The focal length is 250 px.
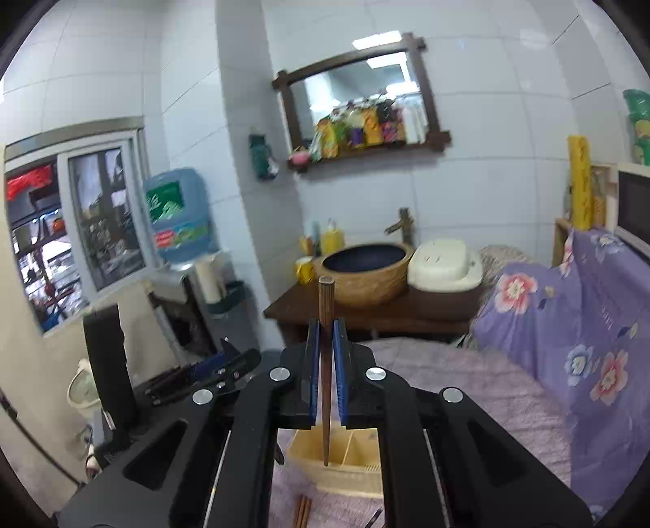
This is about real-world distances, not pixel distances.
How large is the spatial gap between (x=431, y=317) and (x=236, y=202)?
0.838 metres

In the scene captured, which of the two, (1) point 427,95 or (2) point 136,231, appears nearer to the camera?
(1) point 427,95

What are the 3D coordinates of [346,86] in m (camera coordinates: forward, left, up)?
(0.967, -0.098, 0.830)

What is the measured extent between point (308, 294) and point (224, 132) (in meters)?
0.781

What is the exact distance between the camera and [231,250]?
1.056m

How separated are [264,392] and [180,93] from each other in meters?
1.374

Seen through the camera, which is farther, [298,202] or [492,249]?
[298,202]

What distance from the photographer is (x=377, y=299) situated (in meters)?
0.840

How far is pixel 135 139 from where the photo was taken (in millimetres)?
862

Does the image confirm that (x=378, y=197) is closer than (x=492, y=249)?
No

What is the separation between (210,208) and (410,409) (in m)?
1.141

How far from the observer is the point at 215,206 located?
100.6 cm

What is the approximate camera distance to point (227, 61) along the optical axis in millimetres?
773

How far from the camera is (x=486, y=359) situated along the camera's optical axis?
0.486 m

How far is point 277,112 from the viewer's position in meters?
1.109

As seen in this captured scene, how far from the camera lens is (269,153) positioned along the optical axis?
39.36 inches

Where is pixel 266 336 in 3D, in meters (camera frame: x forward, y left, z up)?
(1.172, 0.294, -0.367)

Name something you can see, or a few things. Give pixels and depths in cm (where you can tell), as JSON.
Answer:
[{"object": "yellow holder", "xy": [354, 473], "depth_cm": 22.8}, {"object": "brown chopstick", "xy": [326, 297]}]
